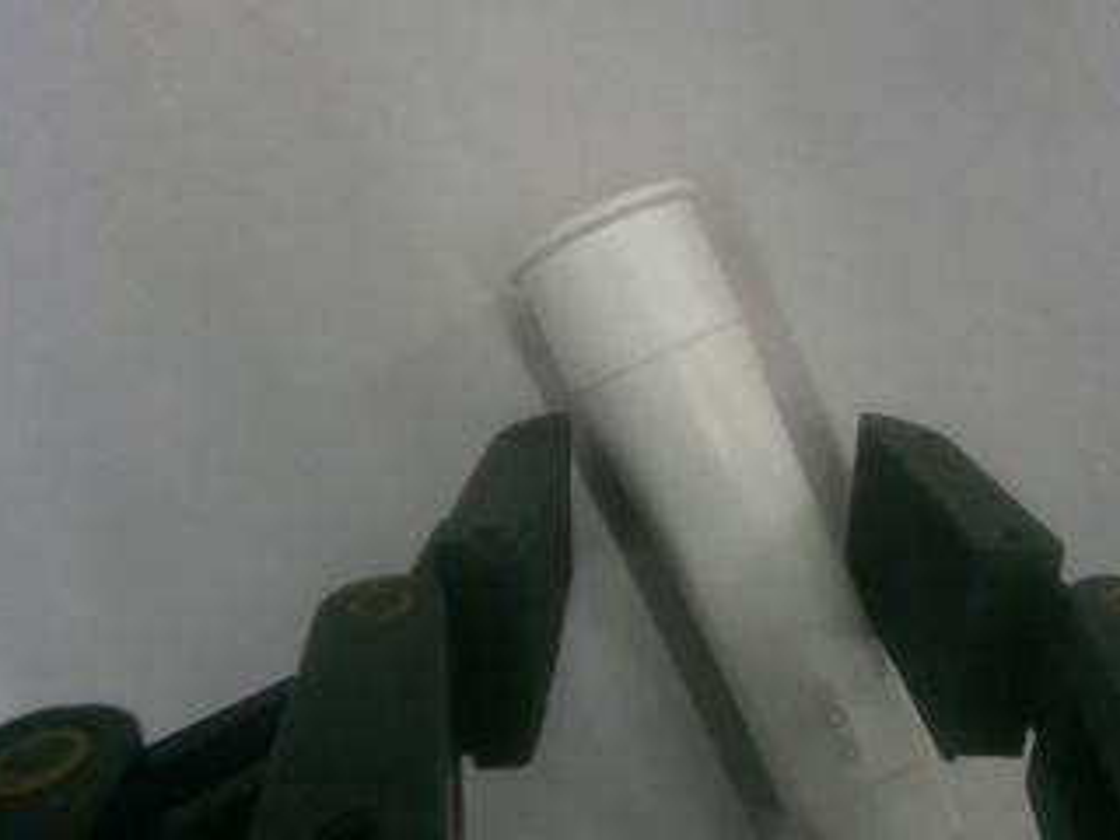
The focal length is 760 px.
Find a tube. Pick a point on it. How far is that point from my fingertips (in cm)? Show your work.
Where the fingertips would meet: at (703, 463), depth ≈ 11.2 cm
Tube: at (621, 281), depth ≈ 9.1 cm
Forward = object depth − fingertip depth = 9.1 − 11.2 = -2.1 cm
Right of the fingertips ≈ -1.1 cm
Down from the fingertips ≈ -2.3 cm
Straight-line distance = √(forward² + right² + down²) = √((-2.1)² + (-1.1)² + (-2.3)²) = 3.3 cm
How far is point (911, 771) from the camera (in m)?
0.09
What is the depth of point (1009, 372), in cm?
12.0
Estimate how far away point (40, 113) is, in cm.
11.1
